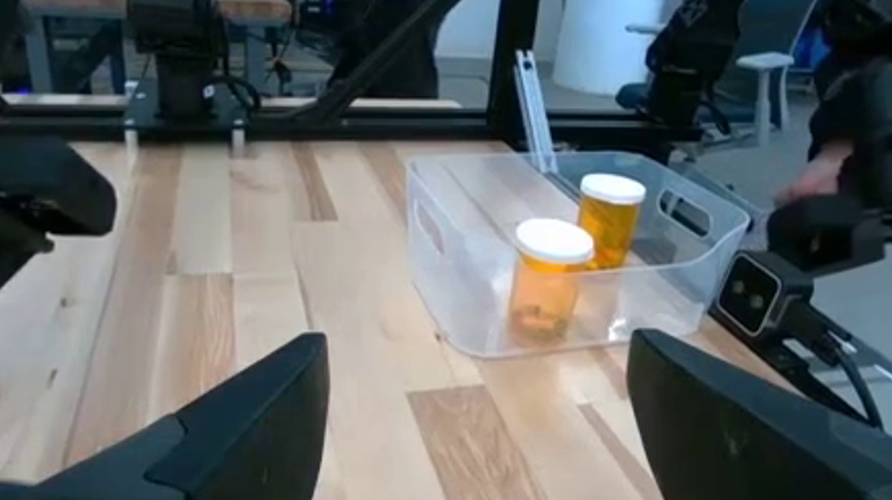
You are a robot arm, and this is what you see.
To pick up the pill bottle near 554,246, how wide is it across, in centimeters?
about 3.7 cm
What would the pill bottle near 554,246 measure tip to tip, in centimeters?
about 7.5 cm
